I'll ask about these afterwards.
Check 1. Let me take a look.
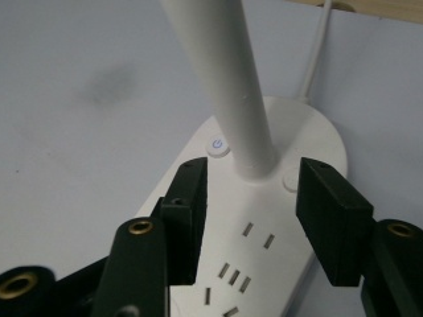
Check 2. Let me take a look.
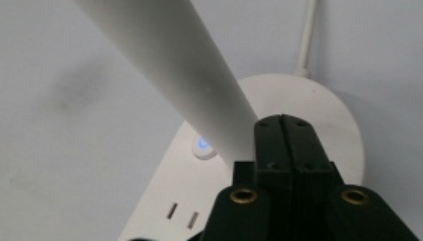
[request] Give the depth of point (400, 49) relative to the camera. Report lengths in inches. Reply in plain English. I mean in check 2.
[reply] That's 7.1 in.
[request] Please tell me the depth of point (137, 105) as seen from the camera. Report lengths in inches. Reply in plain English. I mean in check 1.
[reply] Looks like 10.2 in.
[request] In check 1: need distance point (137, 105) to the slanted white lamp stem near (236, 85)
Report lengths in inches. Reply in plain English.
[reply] My estimate is 7.0 in.
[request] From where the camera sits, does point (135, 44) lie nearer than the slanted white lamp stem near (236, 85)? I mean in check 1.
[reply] Nope.
